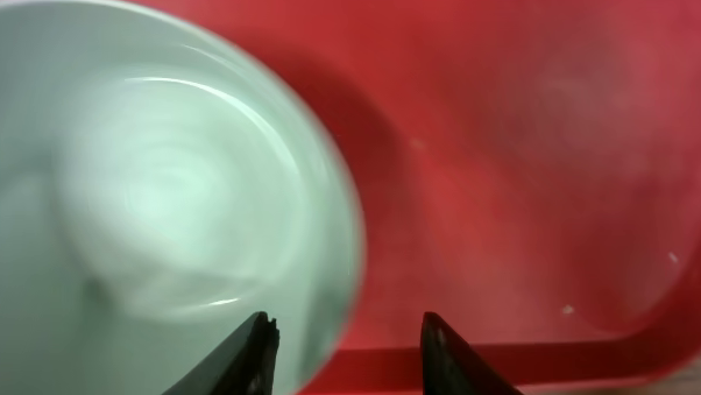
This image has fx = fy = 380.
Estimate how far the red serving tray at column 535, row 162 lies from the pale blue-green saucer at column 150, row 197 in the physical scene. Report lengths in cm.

Approx. 14.3cm.

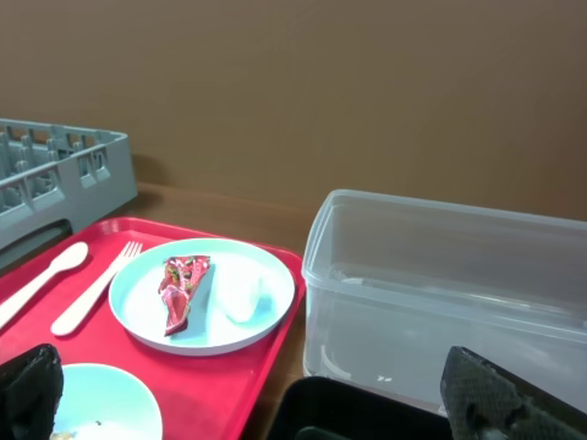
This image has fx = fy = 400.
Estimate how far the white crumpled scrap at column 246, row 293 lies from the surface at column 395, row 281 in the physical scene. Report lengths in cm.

Approx. 16.9cm.

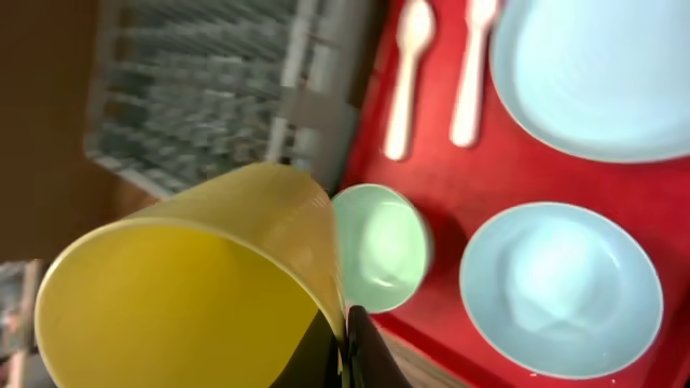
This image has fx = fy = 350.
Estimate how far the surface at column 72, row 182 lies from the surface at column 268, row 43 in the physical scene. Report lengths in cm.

Approx. 57.7cm.

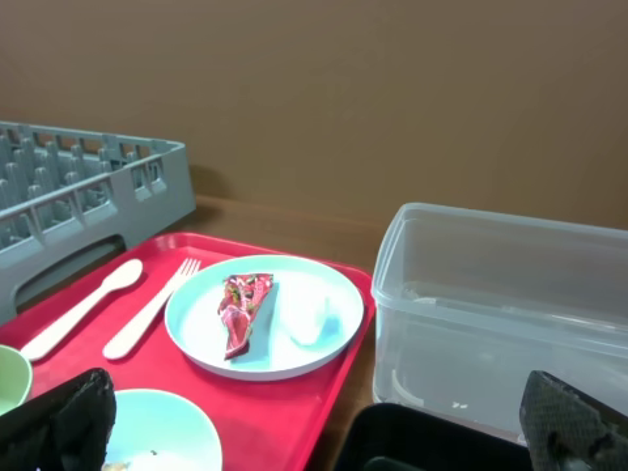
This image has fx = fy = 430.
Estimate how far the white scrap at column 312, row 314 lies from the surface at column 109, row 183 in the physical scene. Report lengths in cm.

Approx. 29.3cm.

